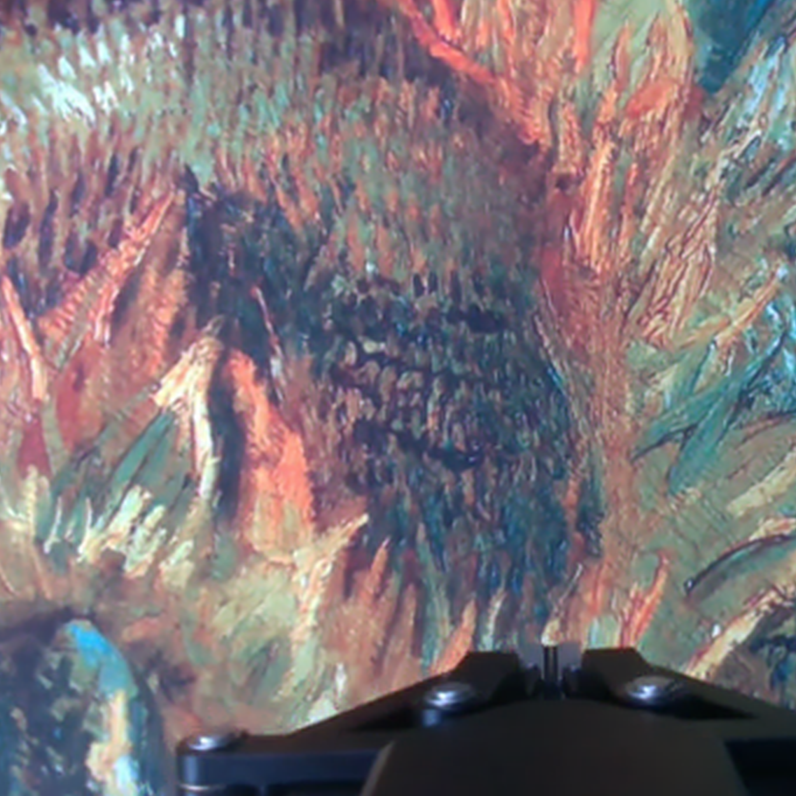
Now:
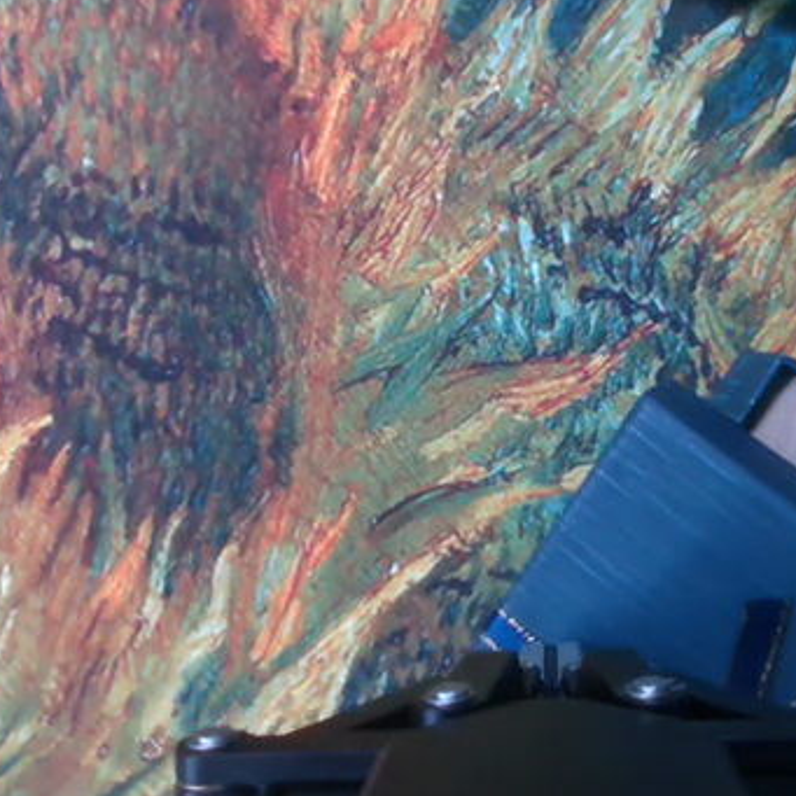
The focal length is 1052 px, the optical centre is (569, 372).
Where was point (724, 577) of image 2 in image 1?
out of view
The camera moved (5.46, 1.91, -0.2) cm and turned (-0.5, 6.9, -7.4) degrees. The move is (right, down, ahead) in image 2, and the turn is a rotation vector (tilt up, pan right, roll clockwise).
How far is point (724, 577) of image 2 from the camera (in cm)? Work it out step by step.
Same point in image 1: out of view, so can't triangulate
Estimated depth ≈ 25.8 cm
